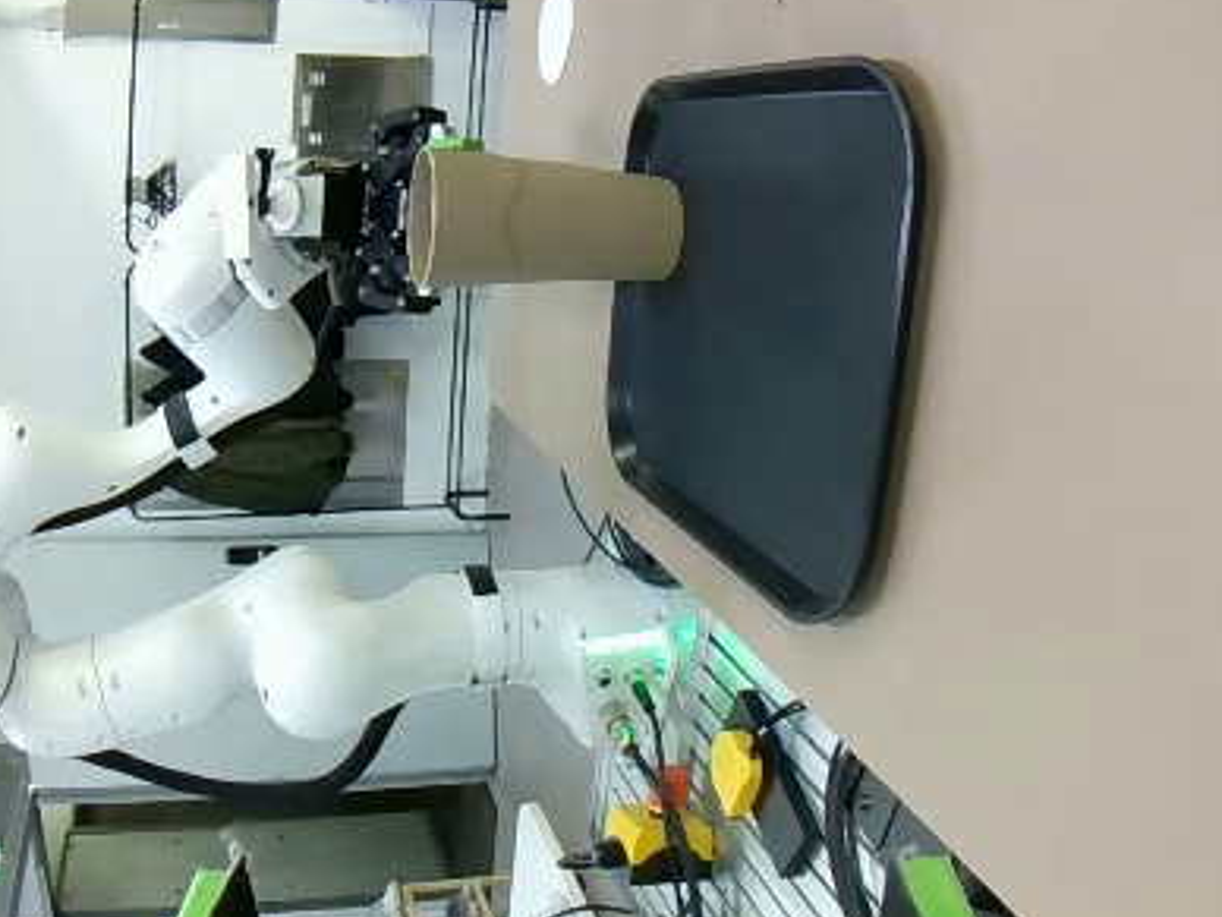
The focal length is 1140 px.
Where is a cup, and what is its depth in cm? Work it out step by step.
Location: (496, 219)
Endpoints: (544, 162), (544, 278)
Apparent span = 278 - 162 = 116 px
Physical span ≈ 7.0 cm
Distance = focal length × physical span / apparent span = 1140 × 7.0 / 116 = 68.8 cm
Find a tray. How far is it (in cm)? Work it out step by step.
Location: (757, 367)
Endpoints: (738, 572), (786, 67)
Apparent span = √((786 - 738)² + (572 - 67)²) = 507 px
Physical span ≈ 26.5 cm
Distance = focal length × physical span / apparent span = 1140 × 26.5 / 507 = 59.6 cm
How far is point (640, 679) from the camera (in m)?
1.04
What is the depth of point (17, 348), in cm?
401.6
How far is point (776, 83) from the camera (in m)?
0.54
